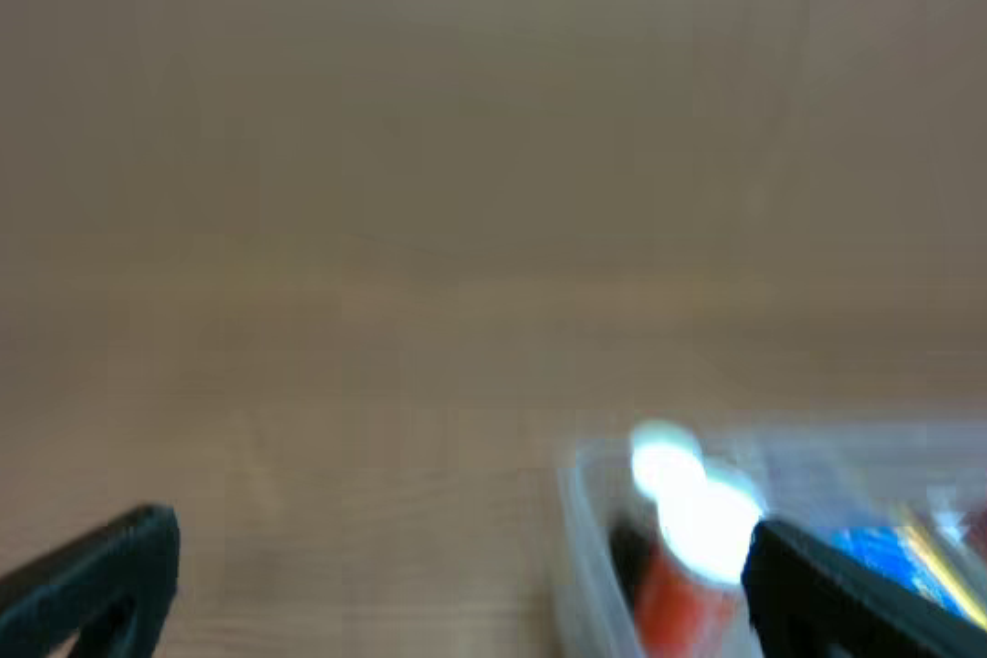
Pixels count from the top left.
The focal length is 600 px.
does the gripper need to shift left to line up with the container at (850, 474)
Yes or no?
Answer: No
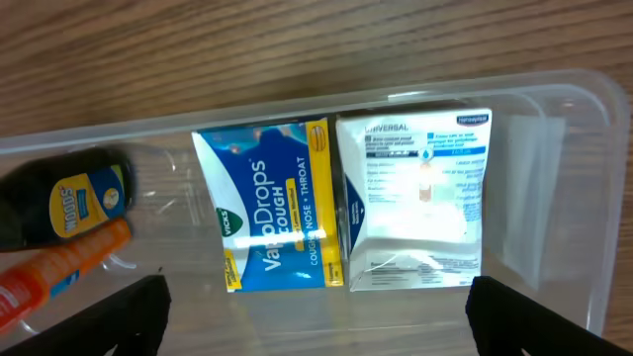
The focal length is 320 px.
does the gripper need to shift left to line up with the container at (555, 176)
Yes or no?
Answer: No
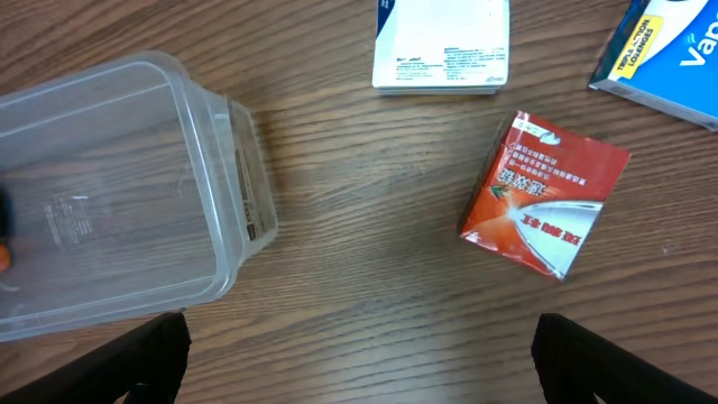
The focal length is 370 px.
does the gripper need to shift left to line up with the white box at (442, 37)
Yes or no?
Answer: No
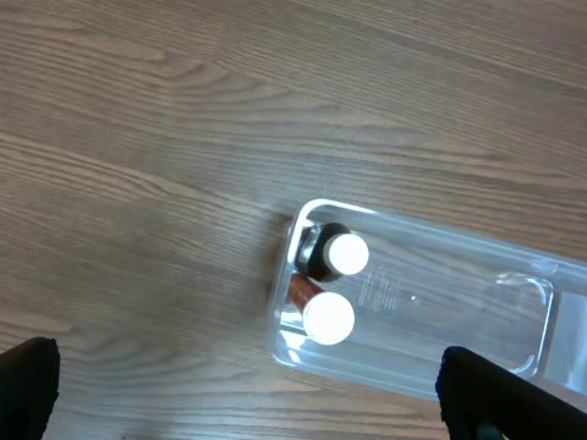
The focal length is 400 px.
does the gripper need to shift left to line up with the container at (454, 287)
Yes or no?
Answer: No
